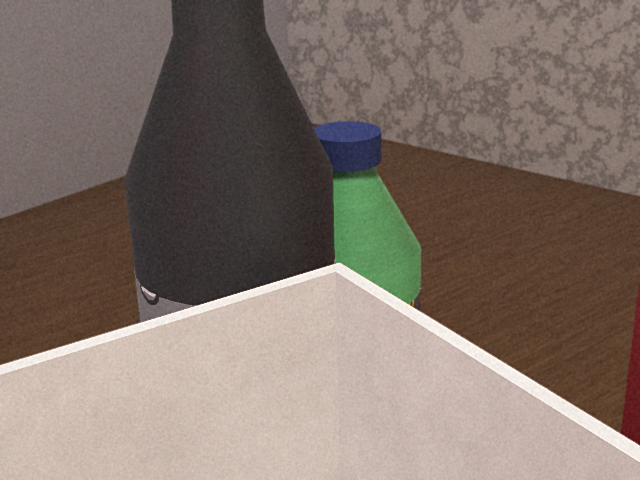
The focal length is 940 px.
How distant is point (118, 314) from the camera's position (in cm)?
250.3

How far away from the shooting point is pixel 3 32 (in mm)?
2999

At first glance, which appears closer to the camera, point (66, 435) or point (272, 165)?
point (66, 435)

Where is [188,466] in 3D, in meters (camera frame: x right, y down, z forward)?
(-0.041, 0.071, 0.294)

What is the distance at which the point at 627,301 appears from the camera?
2.49 meters

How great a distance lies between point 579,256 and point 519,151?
2.566 ft

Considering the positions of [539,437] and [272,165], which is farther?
[272,165]

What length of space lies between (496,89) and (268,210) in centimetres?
322.7

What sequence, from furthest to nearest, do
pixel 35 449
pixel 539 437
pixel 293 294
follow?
pixel 293 294 → pixel 35 449 → pixel 539 437

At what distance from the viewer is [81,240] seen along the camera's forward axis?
9.737 feet

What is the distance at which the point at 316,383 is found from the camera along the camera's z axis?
1.025 ft

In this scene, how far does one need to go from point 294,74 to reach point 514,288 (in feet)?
5.99

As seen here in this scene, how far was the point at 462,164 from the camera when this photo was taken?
3.54 meters

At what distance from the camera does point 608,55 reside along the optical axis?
10.182 ft

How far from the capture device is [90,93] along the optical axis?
3.31 meters

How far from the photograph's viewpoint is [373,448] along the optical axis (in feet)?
1.01

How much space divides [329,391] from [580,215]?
2860mm

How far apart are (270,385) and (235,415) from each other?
0.048 ft

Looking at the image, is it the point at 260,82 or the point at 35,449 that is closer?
the point at 35,449

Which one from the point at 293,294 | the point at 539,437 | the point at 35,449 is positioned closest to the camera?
the point at 539,437

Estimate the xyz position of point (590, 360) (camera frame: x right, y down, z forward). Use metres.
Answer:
(0.642, 0.286, 2.226)

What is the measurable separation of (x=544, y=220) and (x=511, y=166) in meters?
0.52

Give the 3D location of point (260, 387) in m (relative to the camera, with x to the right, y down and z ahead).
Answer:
(-0.019, 0.047, 0.300)
